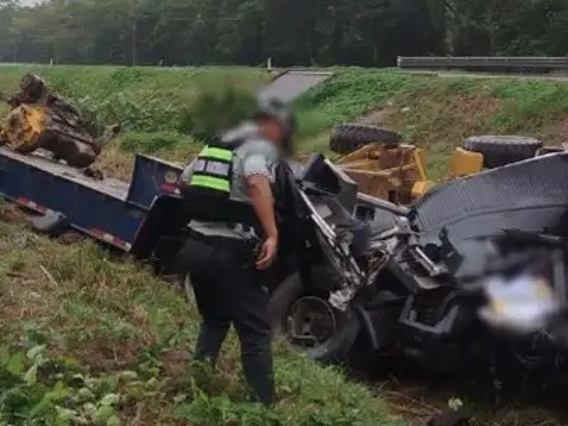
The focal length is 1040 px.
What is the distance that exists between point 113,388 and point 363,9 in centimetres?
329

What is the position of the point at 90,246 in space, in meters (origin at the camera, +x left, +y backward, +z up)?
(1.48, -8.27, -0.25)

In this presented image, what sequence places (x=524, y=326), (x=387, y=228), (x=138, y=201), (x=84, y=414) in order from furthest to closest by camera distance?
(x=138, y=201)
(x=387, y=228)
(x=524, y=326)
(x=84, y=414)

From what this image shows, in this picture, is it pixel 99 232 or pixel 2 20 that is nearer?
pixel 2 20

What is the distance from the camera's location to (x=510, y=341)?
212 inches

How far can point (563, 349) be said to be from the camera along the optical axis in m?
5.11

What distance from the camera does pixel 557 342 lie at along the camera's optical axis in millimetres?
5123

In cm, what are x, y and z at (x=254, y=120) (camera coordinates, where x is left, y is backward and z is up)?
(12, -421, 37)

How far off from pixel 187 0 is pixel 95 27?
75 centimetres

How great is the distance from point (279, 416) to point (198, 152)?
1.24 m

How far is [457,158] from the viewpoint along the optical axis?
8.93 metres

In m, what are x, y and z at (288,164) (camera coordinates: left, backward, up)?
(-0.02, -4.96, 0.23)

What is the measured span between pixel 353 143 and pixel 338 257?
4689 mm

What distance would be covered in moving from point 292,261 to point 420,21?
8.41 ft

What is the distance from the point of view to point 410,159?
31.5 feet

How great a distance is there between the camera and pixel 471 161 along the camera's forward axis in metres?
8.74

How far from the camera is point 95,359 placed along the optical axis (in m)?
5.09

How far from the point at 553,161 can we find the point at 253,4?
6.86 feet

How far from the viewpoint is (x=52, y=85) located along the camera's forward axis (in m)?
10.1

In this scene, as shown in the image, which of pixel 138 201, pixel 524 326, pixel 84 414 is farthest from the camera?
pixel 138 201

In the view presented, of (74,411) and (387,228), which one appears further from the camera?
(387,228)

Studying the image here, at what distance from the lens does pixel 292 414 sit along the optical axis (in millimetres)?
4477

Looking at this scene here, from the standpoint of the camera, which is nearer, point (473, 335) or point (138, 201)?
point (473, 335)
